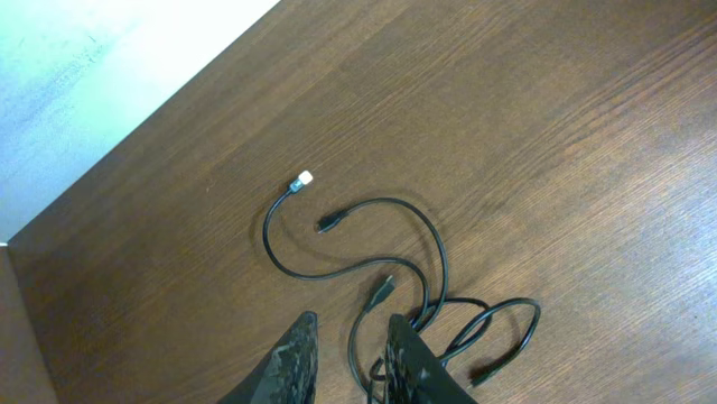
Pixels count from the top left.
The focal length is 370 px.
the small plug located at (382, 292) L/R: right
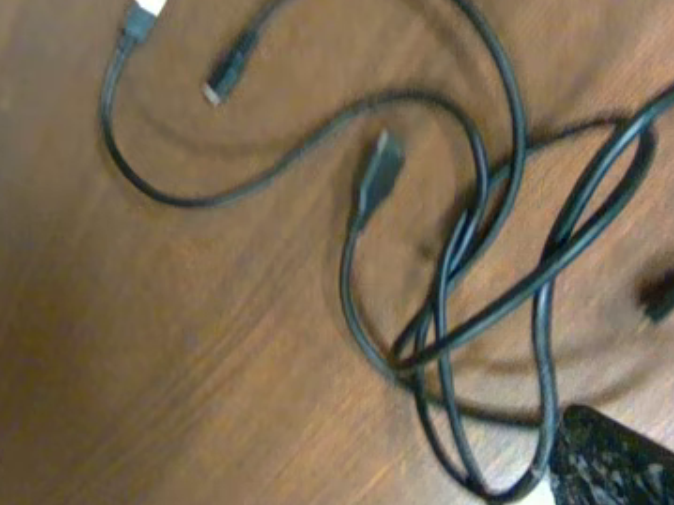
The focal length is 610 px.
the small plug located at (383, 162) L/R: right
